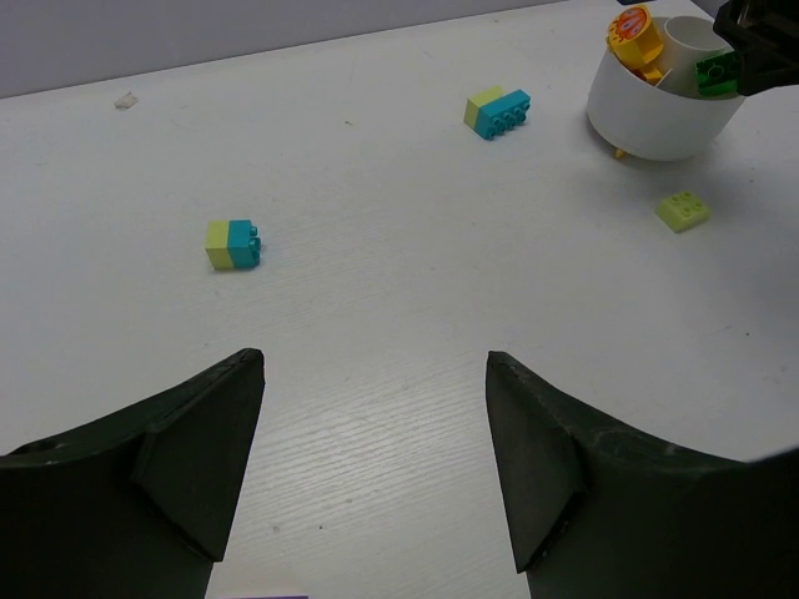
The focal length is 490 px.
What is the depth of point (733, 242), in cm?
49.4
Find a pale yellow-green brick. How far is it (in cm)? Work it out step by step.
Position in the image: (217, 252)
Edges: (216, 220), (220, 269)
Span in the image = √((220 − 216)² + (269 − 220)²) = 49 px
Real span ≈ 4.4 cm
Depth = focal length × real span / span in the image = 490 × 4.4 / 49 = 44.0 cm
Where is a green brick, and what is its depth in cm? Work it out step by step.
Position in the image: (681, 211)
Edges: (664, 220), (701, 201)
Span in the image = √((701 − 664)² + (220 − 201)²) = 42 px
Real span ≈ 4.0 cm
Depth = focal length × real span / span in the image = 490 × 4.0 / 42 = 46.7 cm
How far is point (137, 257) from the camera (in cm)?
46.2
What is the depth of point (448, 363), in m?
0.42
